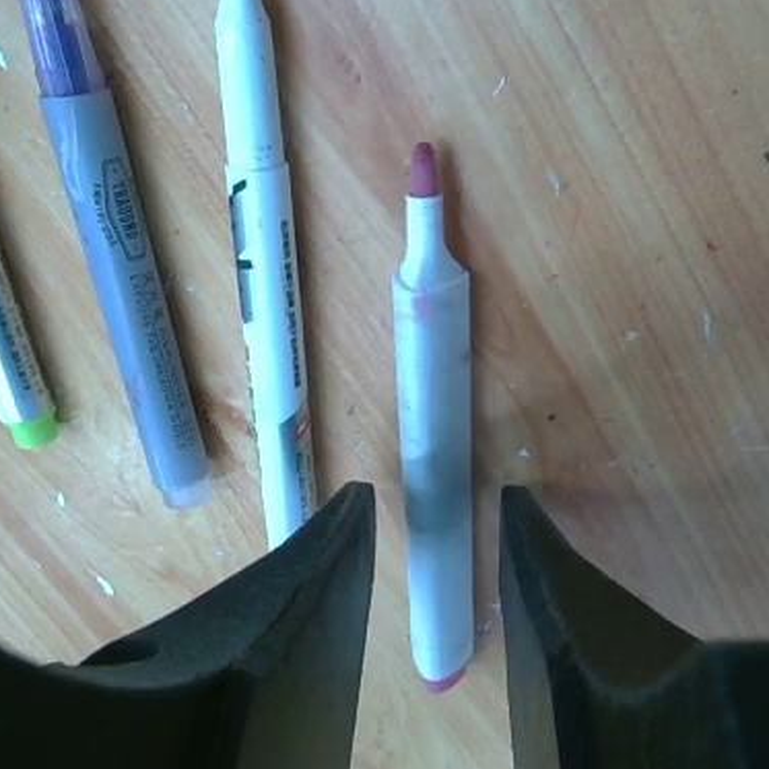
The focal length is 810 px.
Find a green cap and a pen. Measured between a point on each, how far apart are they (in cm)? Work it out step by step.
Green cap: at (38, 431), depth ≈ 16.6 cm
Pen: at (79, 112), depth ≈ 12.5 cm
Gap in the image plane ≈ 5.9 cm
Depth gap = 16.6 - 12.5 = 4.1 cm
Total distance = √(gap in the image plane² + depth gap²) = √(5.9² + 4.1²) = 7.2 cm
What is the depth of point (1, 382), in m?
0.160
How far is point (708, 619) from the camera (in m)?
0.155
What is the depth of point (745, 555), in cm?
14.5
